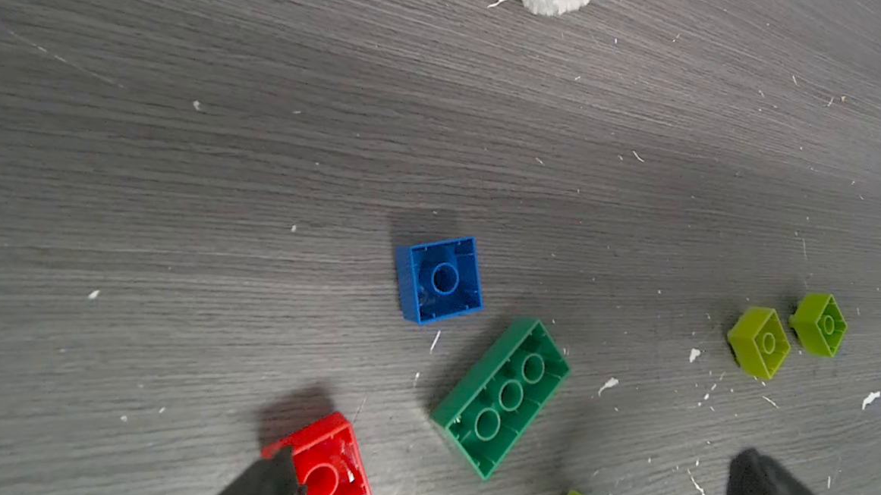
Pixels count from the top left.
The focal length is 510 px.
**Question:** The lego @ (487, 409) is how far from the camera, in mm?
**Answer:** 226 mm.

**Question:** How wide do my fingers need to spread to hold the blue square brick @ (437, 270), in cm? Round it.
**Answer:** 4 cm.

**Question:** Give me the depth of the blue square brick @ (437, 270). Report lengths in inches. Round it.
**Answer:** 9 in.

